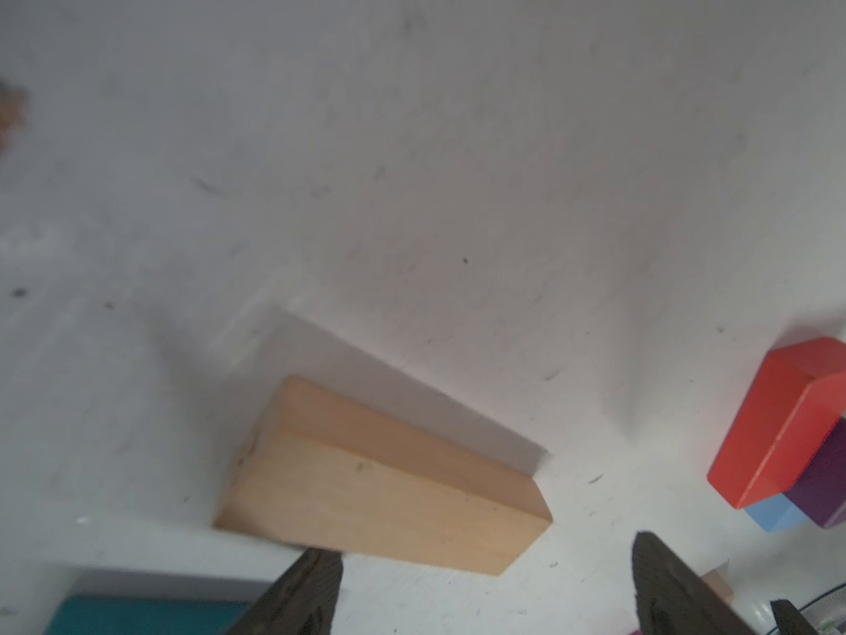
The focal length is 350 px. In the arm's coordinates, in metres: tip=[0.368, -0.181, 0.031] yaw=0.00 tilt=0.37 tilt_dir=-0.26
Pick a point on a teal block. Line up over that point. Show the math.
Teal block: pixel (777, 514)
Where the gripper would land: (458, 533)
Error right in the image ≈ 0.155 m
Error up in the image ≈ -0.063 m (measured in the arm's xy plane; from this camera angle, the point appears above the landing spot)
Image right, in the arm's axes = (cos(yaw), sin(yaw)) = (cos(0.00), sin(0.00)) = (1.000, 0.000)
Image up, in the arm's axes = (-sin(yaw), cos(yaw)) = (0.000, 1.000)
Move = error right × image right + error up × image up = 0.155 × (1.000, 0.000) + (-0.063) × (0.000, 1.000) = (0.155, -0.063) m
New position = tip + move = (0.368, -0.181) + (0.155, -0.063) = (0.523, -0.244) m
Length of the move = √(0.155² + (-0.063)²) = 0.167 m
Lined up before moving (within 0.02 m)? 0.167 ≥ 0.02, so no
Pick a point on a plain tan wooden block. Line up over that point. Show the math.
Plain tan wooden block: pixel (343, 479)
Where the gripper would land: (458, 533)
Error right in the image ≈ -0.024 m
Error up in the image ≈ 0.034 m
Image right, in the arm's axes = (cos(yaw), sin(yaw)) = (cos(0.00), sin(0.00)) = (1.000, 0.000)
Image up, in the arm's axes = (-sin(yaw), cos(yaw)) = (0.000, 1.000)
Move = error right × image right + error up × image up = -0.024 × (1.000, 0.000) + 0.034 × (0.000, 1.000) = (-0.024, 0.034) m
New position = tip + move = (0.368, -0.181) + (-0.024, 0.034) = (0.344, -0.147) m
Length of the move = √((-0.024)² + 0.034²) = 0.042 m
Lined up before moving (within 0.02 m)? 0.042 ≥ 0.02, so no
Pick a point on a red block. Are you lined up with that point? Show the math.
Red block: pixel (812, 375)
Where the gripper would land: (458, 533)
Error right in the image ≈ 0.118 m
Error up in the image ≈ 0.023 m
Image right, in the arm's axes = (cos(yaw), sin(yaw)) = (cos(0.00), sin(0.00)) = (1.000, 0.000)
Image up, in the arm's axes = (-sin(yaw), cos(yaw)) = (0.000, 1.000)
Move = error right × image right + error up × image up = 0.118 × (1.000, 0.000) + 0.023 × (0.000, 1.000) = (0.118, 0.023) m
New position = tip + move = (0.368, -0.181) + (0.118, 0.023) = (0.486, -0.158) m
Length of the move = √(0.118² + 0.023²) = 0.120 m
Lined up (within 0.02 m)? 0.120 ≥ 0.02, so no
